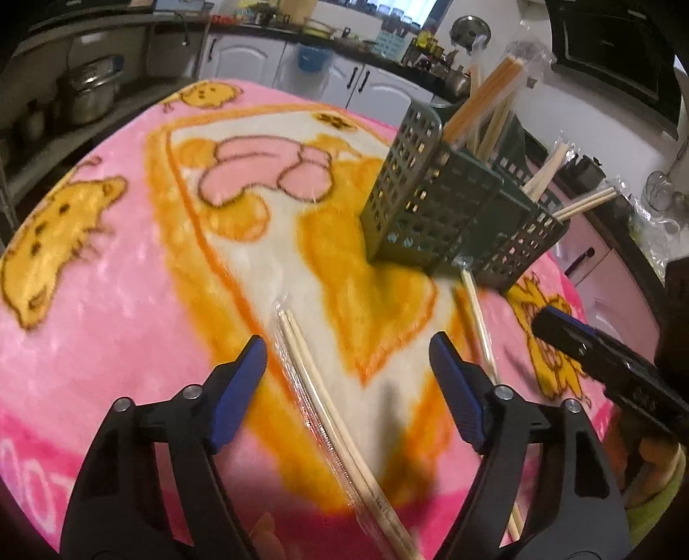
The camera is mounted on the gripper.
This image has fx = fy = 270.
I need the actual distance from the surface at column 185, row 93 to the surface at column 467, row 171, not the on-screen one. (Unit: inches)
That's roughly 19.3 inches.
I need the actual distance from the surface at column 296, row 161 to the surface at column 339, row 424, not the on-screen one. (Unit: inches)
That's roughly 10.5 inches.
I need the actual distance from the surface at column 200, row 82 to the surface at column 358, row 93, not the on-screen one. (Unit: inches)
That's roughly 39.5 inches.
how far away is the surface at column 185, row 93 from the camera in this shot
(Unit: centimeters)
Looks like 33.6 centimeters.
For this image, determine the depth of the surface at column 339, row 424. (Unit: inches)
About 4.6 inches.
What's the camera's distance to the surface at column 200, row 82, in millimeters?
Maybe 389 millimeters.
